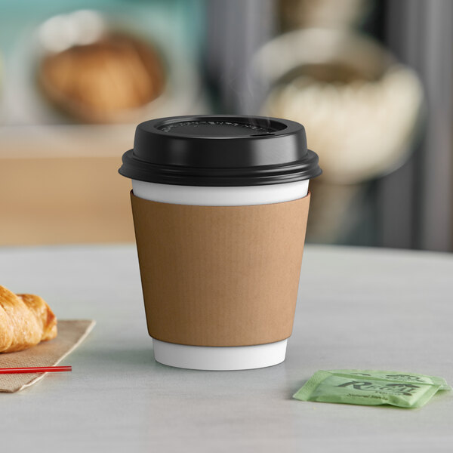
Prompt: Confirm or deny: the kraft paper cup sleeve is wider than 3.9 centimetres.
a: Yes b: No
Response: a: Yes

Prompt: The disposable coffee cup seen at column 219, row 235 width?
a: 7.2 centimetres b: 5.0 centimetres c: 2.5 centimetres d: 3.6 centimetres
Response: a: 7.2 centimetres

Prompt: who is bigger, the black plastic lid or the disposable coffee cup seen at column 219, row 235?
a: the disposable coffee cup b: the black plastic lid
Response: a: the disposable coffee cup

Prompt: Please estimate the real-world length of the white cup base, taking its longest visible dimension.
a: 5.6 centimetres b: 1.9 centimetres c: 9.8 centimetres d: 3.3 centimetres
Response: a: 5.6 centimetres

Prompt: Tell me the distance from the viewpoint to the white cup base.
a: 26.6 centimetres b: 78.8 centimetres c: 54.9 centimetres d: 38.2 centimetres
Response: c: 54.9 centimetres

